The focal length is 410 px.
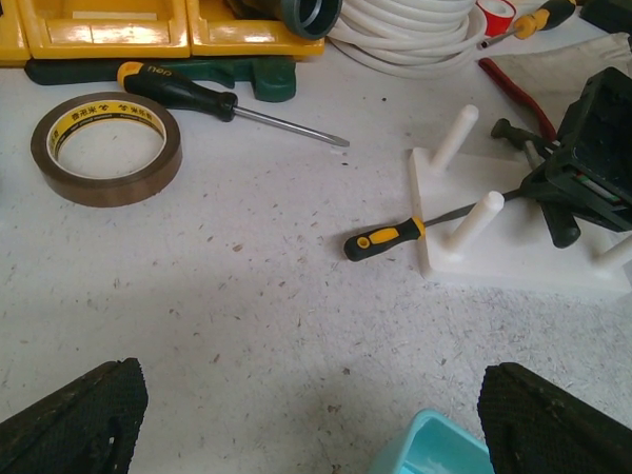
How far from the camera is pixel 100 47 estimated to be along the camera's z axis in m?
0.323

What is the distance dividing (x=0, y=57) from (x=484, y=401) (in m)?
0.396

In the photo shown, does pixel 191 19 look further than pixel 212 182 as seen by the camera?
Yes

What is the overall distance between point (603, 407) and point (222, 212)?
0.288 metres

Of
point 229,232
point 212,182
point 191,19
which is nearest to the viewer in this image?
point 229,232

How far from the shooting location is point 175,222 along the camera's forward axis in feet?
0.943

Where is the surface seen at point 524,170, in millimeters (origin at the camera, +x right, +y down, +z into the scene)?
(183, -59, 360)

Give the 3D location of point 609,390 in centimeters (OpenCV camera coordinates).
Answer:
(19.7, 10.3, 27.1)

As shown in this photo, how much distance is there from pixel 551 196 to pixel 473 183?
0.249 feet

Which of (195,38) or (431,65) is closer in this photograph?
(195,38)

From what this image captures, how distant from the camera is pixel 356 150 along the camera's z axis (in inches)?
14.08

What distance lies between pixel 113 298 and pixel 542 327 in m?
0.291

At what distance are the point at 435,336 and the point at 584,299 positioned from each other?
13.2cm

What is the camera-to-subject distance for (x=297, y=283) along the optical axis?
0.909 feet

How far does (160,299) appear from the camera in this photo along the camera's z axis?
0.254 m

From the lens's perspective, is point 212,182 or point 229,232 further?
point 212,182

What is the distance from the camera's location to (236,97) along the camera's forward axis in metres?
0.343

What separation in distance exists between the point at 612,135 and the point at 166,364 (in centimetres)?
28.7

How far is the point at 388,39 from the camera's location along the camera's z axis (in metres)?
0.400

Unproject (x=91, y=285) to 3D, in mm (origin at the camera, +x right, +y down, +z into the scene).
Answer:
(-139, 30, 251)

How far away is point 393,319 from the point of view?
0.274 metres

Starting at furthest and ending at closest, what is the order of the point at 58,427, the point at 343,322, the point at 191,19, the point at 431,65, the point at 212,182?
the point at 431,65, the point at 191,19, the point at 212,182, the point at 343,322, the point at 58,427

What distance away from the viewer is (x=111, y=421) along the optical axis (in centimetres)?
7.8
